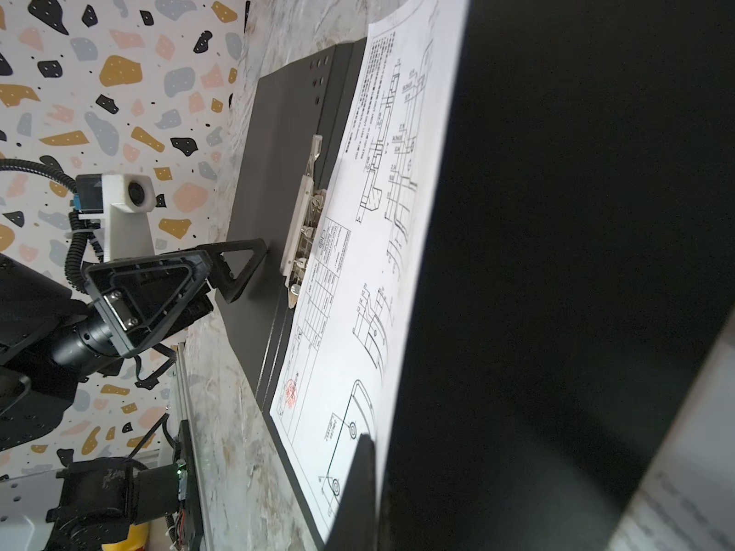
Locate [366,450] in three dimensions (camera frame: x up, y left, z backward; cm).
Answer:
(-4.4, 0.0, -8.4)

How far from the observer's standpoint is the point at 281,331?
0.276 m

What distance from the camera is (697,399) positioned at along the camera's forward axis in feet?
0.252

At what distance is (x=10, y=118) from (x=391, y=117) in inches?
25.25

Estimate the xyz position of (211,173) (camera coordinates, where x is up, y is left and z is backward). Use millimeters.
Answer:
(194, 317, -635)

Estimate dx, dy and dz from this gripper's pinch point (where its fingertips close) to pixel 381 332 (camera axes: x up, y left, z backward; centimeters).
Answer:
(2.0, -0.6, -7.6)

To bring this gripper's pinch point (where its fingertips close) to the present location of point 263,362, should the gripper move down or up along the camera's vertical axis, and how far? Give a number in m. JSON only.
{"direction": "down", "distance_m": 0.029}

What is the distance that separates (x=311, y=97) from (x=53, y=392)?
0.341 m

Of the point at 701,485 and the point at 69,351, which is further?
the point at 69,351

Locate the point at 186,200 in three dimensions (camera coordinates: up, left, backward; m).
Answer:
(0.141, 0.362, -0.630)

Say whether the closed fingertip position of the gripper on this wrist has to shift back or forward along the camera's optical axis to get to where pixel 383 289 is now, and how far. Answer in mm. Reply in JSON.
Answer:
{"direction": "forward", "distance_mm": 79}

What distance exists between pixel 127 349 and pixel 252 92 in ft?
1.227

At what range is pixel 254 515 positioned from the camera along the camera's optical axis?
287mm

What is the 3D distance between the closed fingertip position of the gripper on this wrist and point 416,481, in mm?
63

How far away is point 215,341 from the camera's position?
0.460 metres

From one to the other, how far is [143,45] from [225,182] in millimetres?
250

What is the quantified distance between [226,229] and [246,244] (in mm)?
188

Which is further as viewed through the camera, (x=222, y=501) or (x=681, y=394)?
(x=222, y=501)

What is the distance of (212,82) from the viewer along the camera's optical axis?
583mm

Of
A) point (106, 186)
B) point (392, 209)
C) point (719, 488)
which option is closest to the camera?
point (719, 488)

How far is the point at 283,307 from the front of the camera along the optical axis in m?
0.278

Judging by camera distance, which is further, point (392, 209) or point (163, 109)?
point (163, 109)

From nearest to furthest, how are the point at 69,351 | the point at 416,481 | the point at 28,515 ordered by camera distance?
the point at 416,481 → the point at 69,351 → the point at 28,515

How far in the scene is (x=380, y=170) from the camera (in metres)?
0.186

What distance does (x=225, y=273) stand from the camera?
33.9cm

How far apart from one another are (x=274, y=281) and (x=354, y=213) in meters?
0.131

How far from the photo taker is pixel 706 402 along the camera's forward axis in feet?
0.248
